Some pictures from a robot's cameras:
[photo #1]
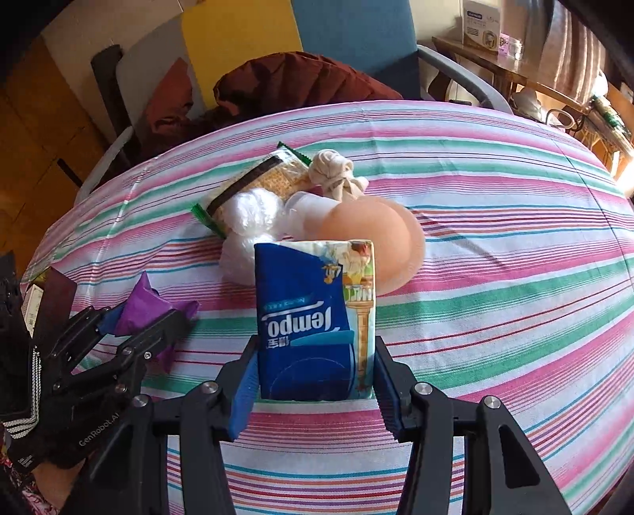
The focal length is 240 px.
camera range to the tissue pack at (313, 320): 10 centimeters.
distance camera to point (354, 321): 10 centimeters.
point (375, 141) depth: 23 centimeters.
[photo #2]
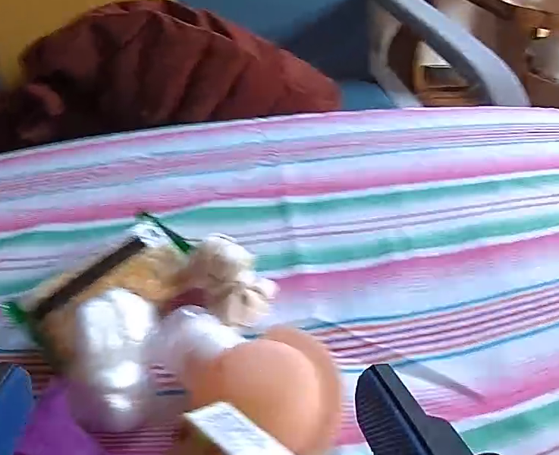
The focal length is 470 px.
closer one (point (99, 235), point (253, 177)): Point (99, 235).
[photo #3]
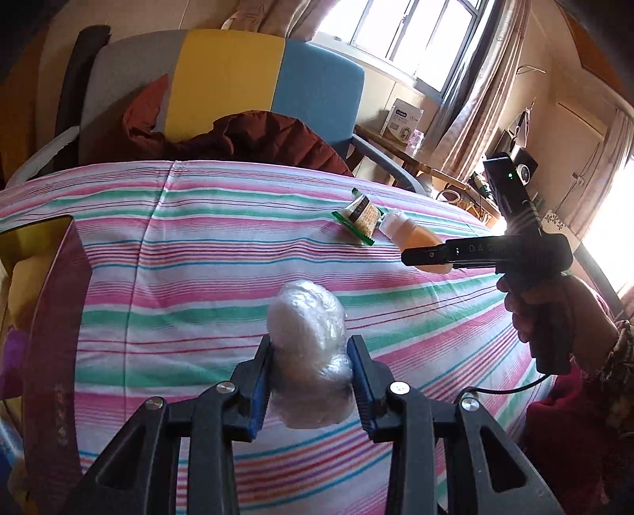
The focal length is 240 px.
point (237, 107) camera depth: 69 centimeters.
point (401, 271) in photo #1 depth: 13 centimeters.
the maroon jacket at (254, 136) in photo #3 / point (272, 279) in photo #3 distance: 45 centimeters.
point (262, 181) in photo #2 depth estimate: 35 centimeters.
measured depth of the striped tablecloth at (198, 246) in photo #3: 21 centimeters.
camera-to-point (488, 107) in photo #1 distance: 31 centimeters.
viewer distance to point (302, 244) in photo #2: 30 centimeters.
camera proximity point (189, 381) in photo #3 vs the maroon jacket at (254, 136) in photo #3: Point (189, 381) in photo #3.
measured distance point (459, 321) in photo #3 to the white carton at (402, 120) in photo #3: 119 centimeters.
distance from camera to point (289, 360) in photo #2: 20 centimeters.
